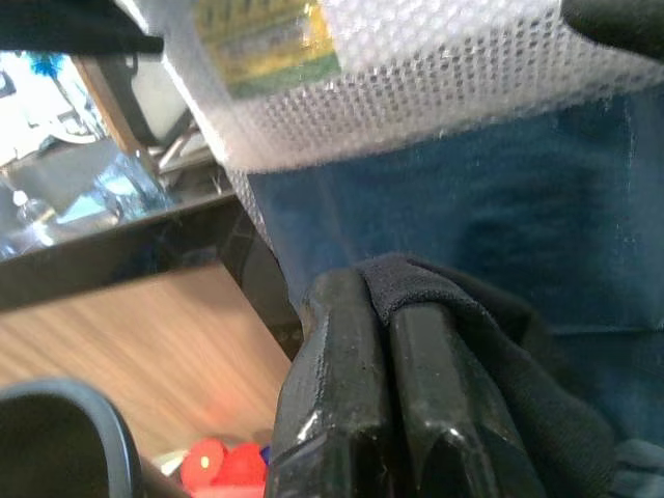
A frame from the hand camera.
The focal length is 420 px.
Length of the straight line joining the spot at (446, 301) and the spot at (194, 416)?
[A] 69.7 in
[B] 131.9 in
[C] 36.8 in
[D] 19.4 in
C
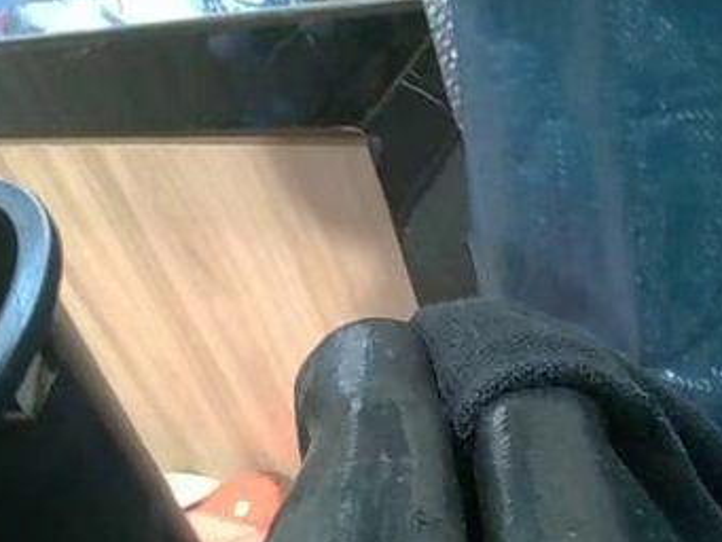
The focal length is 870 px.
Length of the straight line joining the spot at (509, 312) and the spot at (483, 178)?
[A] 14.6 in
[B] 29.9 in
A
